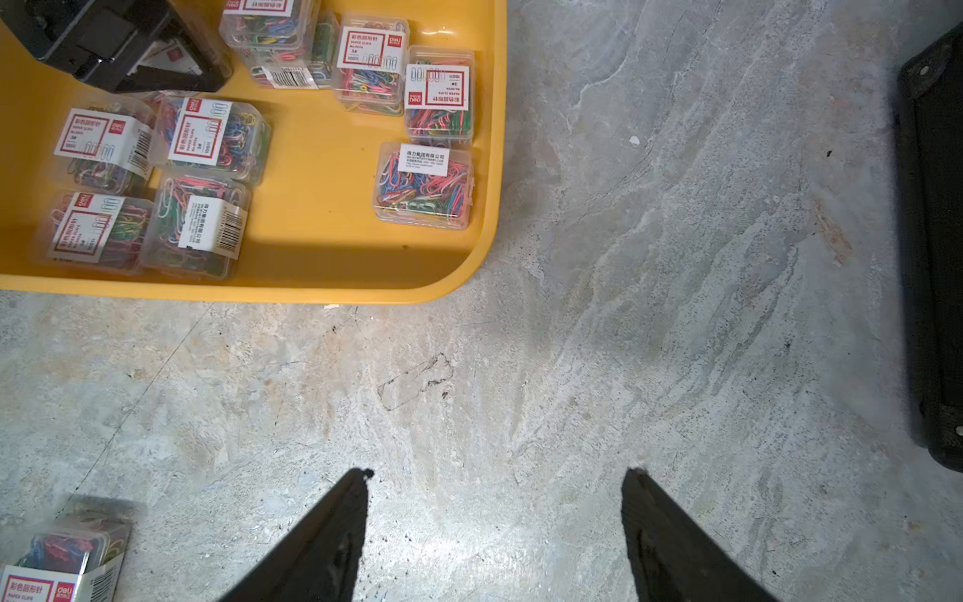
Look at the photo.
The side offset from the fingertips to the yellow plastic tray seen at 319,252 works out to 0.13 meters left.
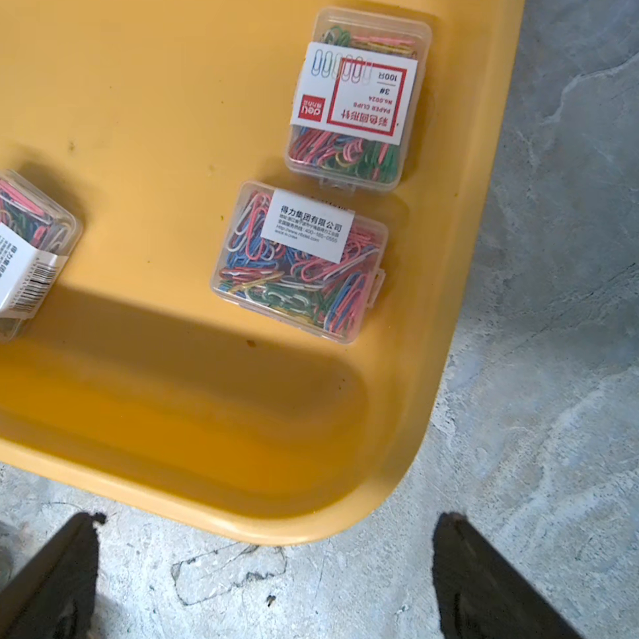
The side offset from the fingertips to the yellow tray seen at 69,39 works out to 0.10 meters left.
